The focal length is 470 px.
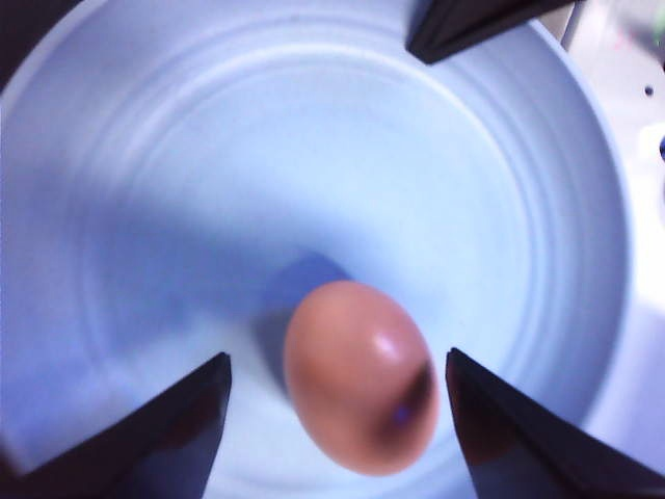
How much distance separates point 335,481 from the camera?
0.552 ft

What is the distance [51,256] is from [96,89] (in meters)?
0.053

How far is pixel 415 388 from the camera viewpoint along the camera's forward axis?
0.463ft

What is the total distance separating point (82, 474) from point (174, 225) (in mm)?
99

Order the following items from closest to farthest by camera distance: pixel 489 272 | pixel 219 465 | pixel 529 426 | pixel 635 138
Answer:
pixel 529 426 < pixel 219 465 < pixel 489 272 < pixel 635 138

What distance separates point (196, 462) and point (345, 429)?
50mm

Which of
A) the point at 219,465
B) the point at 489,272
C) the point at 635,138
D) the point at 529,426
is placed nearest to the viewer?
the point at 529,426

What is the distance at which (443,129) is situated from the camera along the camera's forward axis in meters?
0.185

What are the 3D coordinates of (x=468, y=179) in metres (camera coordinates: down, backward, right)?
(-0.027, -0.185, 0.048)

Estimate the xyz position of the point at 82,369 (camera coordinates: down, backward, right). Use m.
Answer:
(0.037, -0.146, -0.081)

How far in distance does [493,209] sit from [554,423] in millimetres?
112

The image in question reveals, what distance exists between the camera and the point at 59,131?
14.3 cm

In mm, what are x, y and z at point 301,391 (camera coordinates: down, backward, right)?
(45, -149, -14)

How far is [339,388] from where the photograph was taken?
14.1 cm

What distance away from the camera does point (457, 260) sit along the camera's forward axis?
0.591 feet

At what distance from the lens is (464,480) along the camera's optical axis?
0.177m

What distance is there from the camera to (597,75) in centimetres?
27.1

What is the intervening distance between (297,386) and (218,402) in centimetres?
4.4

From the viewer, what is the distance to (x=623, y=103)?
10.79 inches

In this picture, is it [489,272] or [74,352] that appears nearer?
[74,352]

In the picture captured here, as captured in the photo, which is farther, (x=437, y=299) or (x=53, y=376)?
(x=437, y=299)

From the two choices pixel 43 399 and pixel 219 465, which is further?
pixel 219 465

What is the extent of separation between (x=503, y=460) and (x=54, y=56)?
15.9cm
